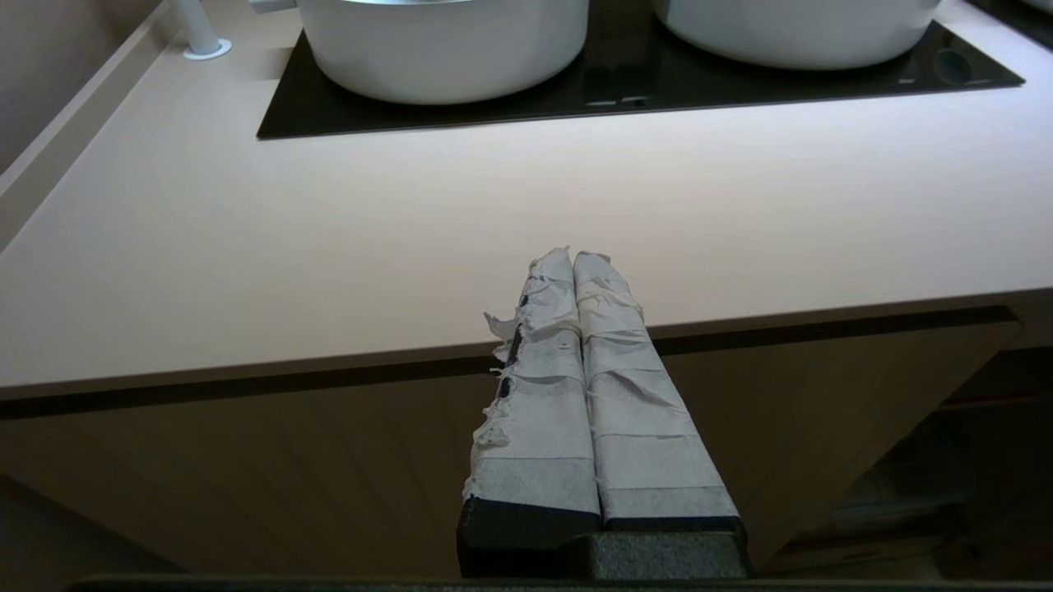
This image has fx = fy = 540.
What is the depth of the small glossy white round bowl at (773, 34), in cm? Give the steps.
Physical size ≈ 26.6 cm
Endpoints: (677, 34), (923, 34)
Size in the image = 923 - 677 = 246 px
Distance = focal length · physical size / size in the image = 540 · 26.6 / 246 = 58.4 cm
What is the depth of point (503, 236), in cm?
42.7
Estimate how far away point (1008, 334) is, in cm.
42.2
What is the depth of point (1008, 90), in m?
0.56
